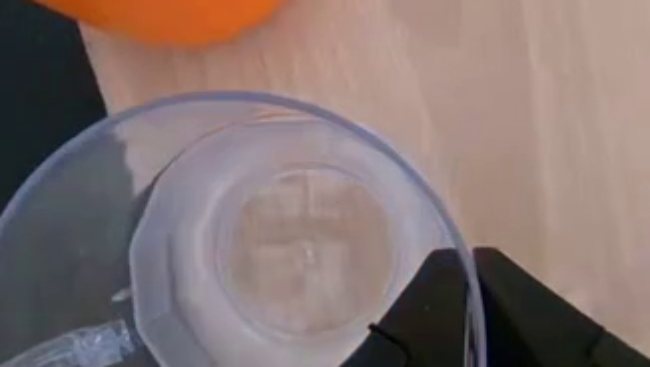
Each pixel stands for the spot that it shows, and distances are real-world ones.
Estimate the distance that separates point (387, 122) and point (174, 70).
Straight line: 6.8 centimetres.

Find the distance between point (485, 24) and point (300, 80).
My estimate is 6.1 centimetres.

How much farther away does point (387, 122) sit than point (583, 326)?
12.8 centimetres.

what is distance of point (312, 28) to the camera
I'd estimate 20.1 centimetres.

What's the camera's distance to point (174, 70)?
That's 20.4 centimetres.

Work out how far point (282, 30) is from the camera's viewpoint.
20.1 centimetres or so.

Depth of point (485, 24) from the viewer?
That's 19.7 centimetres.

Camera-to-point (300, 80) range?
It's 20.2 centimetres away.

